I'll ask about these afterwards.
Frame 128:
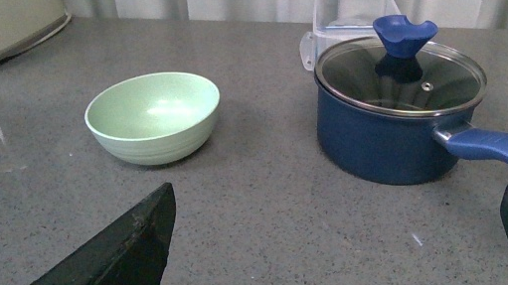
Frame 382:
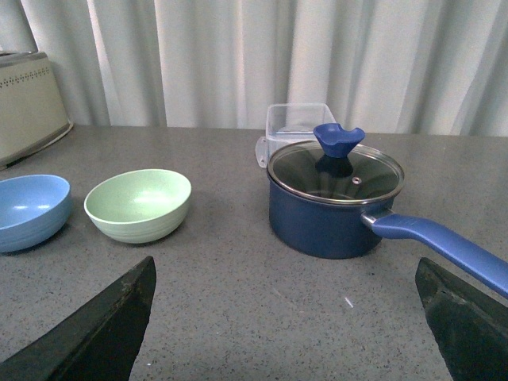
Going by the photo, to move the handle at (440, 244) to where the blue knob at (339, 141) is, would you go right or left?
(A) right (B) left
(B) left
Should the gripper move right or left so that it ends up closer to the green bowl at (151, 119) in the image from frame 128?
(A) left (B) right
(A) left
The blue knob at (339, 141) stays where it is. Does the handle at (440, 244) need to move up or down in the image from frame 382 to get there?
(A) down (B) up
(B) up
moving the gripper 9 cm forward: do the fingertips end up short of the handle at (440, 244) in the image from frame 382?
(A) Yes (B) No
(A) Yes
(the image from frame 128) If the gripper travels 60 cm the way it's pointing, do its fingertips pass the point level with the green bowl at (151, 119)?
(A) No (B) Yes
(B) Yes
